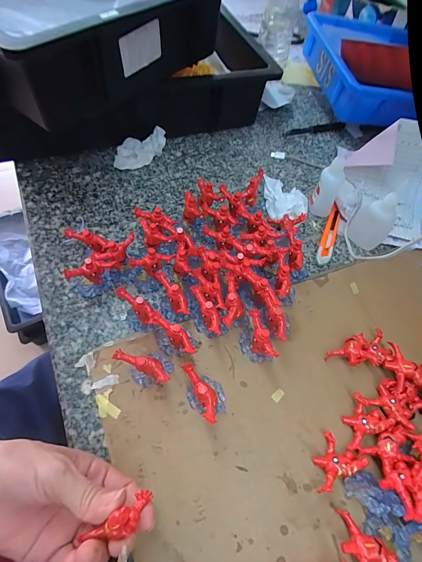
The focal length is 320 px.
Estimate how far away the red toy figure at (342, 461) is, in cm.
27.3
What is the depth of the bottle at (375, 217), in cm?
40.1
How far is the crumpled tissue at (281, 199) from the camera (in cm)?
44.4
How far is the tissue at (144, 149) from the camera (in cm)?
46.5
